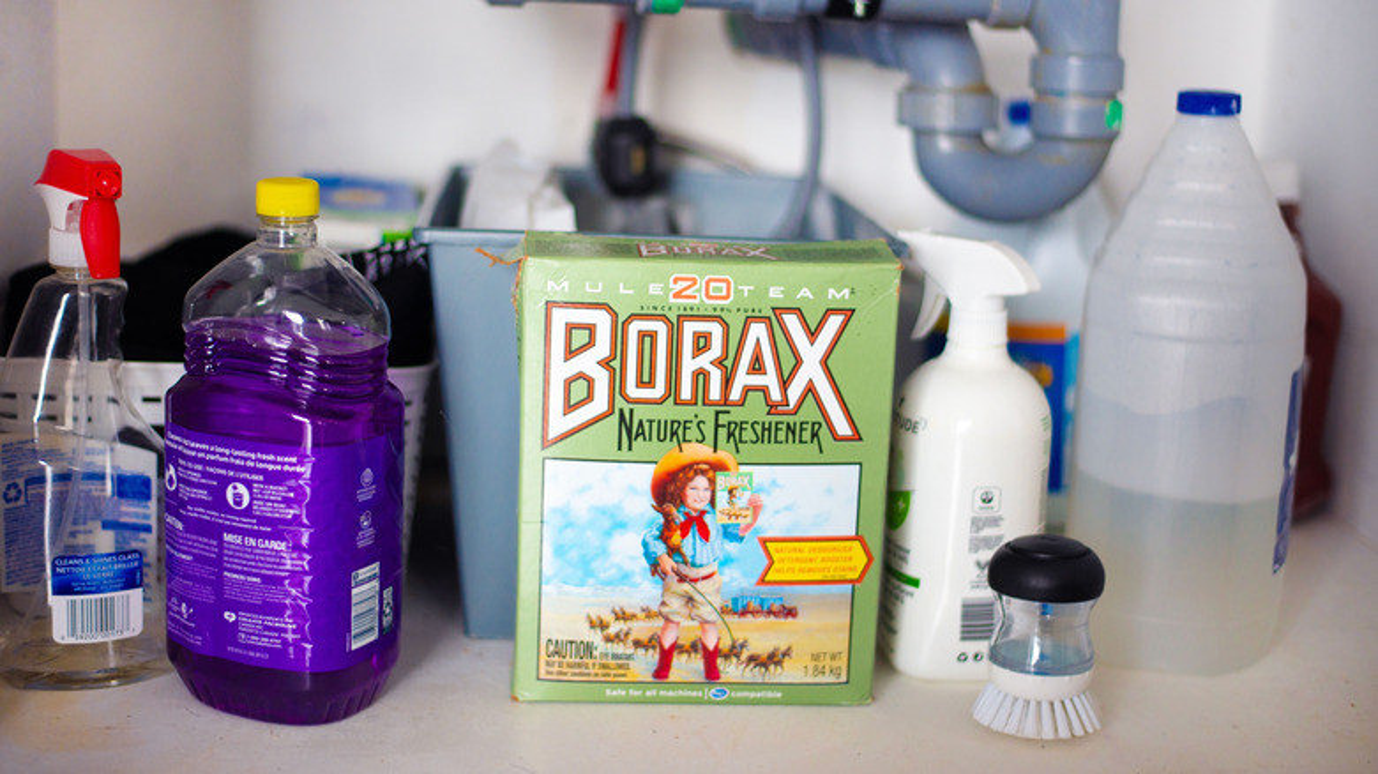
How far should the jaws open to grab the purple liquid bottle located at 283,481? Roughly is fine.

about 11 cm

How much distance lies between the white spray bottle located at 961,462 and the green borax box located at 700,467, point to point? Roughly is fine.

about 14 cm

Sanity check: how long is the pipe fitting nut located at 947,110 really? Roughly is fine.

about 6 cm

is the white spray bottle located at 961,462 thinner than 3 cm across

no

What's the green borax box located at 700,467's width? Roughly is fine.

about 18 cm

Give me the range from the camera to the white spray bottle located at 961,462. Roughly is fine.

about 100 cm

